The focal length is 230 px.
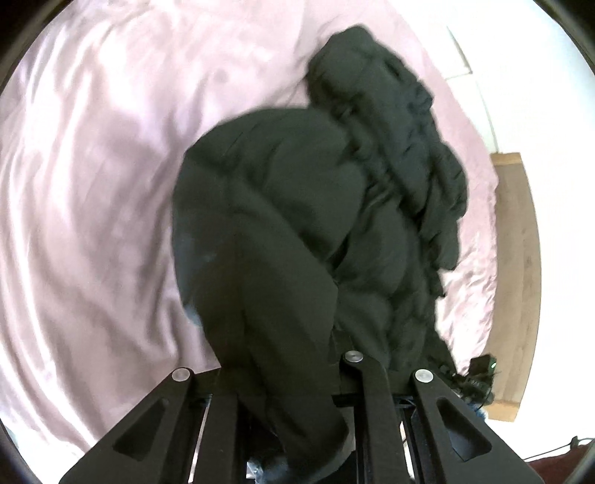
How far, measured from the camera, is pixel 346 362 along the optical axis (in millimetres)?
77

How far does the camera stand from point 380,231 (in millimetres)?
246

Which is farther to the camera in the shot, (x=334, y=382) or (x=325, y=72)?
(x=325, y=72)

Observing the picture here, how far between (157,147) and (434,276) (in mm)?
445

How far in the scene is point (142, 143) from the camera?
0.124 metres

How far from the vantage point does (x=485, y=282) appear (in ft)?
2.801

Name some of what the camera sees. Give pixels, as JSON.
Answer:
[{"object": "pink bedsheet", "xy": [93, 186]}, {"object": "large dark green puffer jacket", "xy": [316, 194]}]

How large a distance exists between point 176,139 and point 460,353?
3.750 feet

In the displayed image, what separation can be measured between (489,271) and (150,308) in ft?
4.501

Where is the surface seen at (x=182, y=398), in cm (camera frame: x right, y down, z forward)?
(-3.8, 4.7, 5.6)

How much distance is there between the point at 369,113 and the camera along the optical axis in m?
0.232

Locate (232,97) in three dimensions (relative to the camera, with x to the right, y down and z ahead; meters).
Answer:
(-0.061, -0.138, 0.163)

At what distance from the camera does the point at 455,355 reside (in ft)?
2.454

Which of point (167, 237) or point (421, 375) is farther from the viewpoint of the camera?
point (167, 237)

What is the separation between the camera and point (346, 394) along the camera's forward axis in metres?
0.065

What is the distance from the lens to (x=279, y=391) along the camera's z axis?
6.4 cm

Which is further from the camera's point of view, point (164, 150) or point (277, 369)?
point (164, 150)

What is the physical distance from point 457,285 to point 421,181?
59.7 centimetres
